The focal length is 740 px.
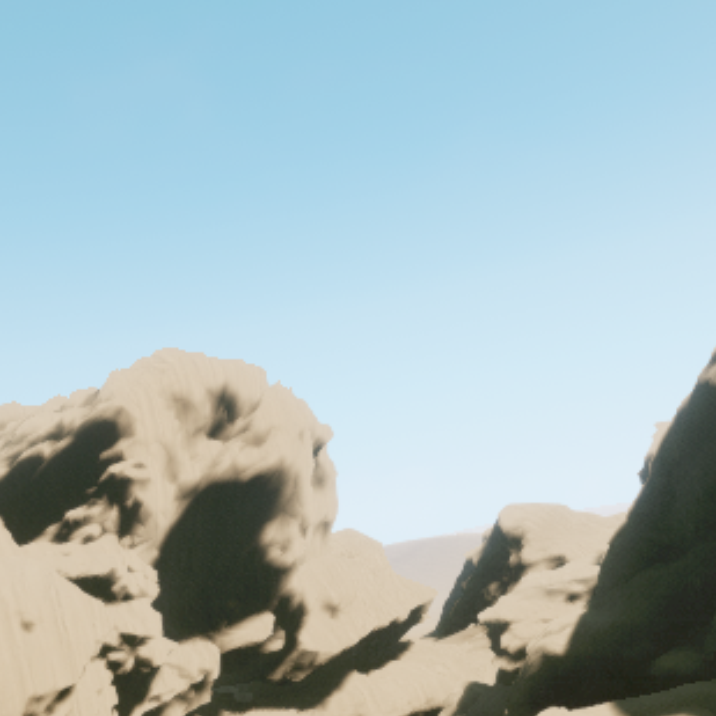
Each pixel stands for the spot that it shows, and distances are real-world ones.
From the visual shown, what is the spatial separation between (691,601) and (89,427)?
168 feet

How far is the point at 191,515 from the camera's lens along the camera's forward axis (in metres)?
71.5

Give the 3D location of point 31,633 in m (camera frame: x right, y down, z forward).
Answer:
(-22.40, 19.18, 49.13)

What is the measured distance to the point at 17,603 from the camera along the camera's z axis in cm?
4943

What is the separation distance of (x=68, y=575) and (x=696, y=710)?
46032 millimetres

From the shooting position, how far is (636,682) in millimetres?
40246

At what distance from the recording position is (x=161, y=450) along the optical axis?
69146 mm

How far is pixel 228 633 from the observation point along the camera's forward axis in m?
74.6

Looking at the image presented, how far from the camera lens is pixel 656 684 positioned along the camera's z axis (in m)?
38.9

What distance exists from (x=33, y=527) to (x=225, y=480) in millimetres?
17608

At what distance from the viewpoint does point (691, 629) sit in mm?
41157

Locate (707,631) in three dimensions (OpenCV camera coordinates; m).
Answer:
(20.25, 15.92, 39.87)

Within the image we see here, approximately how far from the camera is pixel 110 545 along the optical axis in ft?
202

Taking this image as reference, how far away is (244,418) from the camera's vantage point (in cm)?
7908

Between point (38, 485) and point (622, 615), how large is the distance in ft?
164

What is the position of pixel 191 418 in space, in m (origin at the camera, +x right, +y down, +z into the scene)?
(-16.12, 6.55, 72.81)

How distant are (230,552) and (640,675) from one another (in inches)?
1822

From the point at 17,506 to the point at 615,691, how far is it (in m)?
52.0
